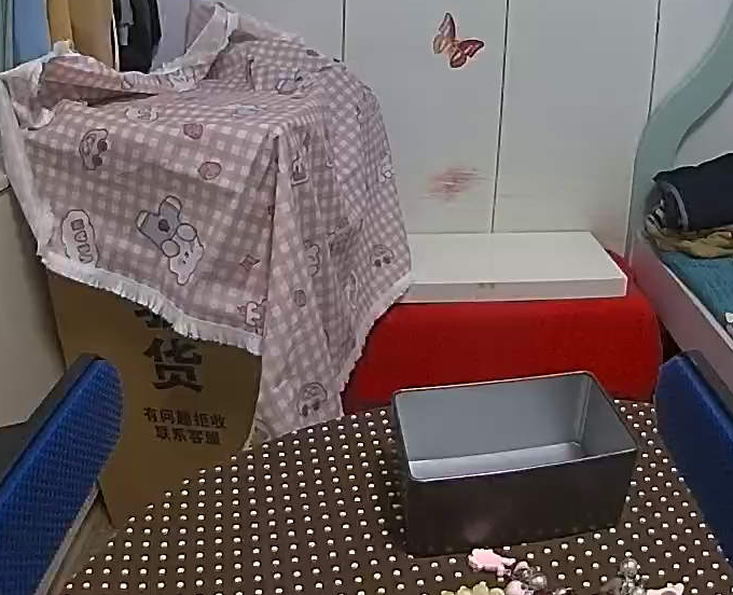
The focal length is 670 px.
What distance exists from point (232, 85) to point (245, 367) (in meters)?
0.618

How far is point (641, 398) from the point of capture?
5.108 ft

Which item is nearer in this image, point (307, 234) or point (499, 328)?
point (307, 234)

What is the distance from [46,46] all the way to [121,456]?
765 millimetres

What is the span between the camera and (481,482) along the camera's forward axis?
1.229 ft

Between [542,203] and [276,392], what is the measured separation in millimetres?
1063

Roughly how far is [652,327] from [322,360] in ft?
2.866

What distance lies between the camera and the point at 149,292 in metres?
0.971

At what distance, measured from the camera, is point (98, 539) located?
1.241 metres

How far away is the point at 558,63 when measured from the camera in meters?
1.547

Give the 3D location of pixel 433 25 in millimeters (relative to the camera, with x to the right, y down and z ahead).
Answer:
(163, -658, 1520)

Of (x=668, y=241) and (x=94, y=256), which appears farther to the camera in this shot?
(x=668, y=241)

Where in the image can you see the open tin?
(511, 457)

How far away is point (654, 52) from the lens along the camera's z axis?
4.972 ft

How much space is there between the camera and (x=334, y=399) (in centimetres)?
102.6

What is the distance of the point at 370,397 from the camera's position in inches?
60.86

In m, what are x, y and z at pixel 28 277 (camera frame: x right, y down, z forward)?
(-0.558, -0.013, 1.007)

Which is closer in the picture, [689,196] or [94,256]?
[94,256]
